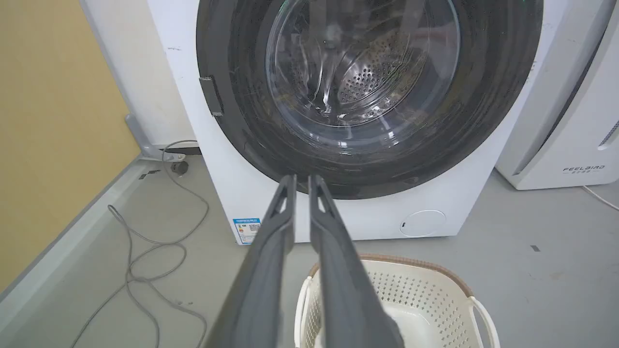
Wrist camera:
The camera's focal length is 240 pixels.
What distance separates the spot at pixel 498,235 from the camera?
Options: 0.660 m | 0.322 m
0.660 m
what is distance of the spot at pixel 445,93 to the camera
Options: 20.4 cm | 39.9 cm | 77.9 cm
39.9 cm
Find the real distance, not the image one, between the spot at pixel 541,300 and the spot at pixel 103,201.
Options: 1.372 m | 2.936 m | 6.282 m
1.372 m
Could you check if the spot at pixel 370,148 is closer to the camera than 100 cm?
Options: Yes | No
Yes
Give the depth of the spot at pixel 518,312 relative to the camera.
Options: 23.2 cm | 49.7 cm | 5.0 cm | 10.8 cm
49.7 cm
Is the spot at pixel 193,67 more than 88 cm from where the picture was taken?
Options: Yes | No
No
